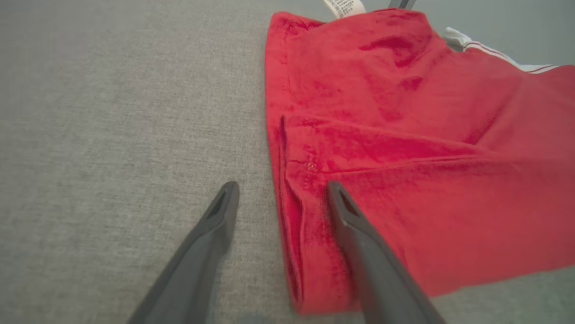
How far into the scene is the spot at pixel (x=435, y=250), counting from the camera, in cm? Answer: Looks like 9.6 cm.
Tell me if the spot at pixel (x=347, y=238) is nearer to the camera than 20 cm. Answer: yes
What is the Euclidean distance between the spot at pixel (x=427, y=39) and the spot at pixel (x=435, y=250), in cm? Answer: The distance is about 19.4 cm.
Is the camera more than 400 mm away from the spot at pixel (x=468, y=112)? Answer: no
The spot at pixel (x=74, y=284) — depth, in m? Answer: The depth is 0.072 m.
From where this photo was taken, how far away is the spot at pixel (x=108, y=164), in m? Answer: 0.097 m, roughly.
